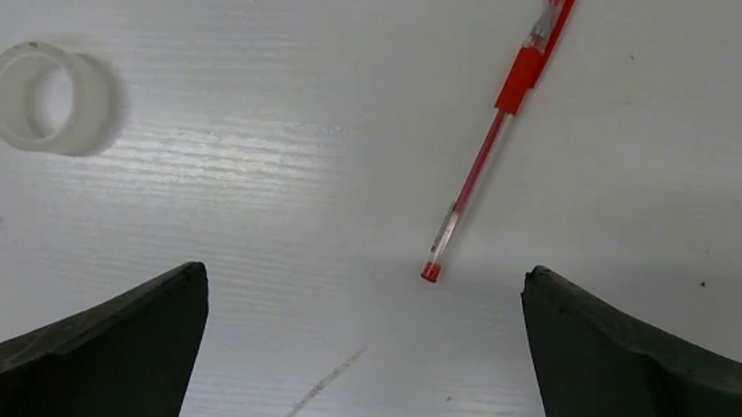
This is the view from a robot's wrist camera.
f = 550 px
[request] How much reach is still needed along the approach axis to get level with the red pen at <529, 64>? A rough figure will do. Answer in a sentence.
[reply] The approach-axis offset between the TCP and the red pen at <529, 64> is 0.12 meters.
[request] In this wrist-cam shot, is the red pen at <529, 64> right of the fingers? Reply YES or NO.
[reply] YES
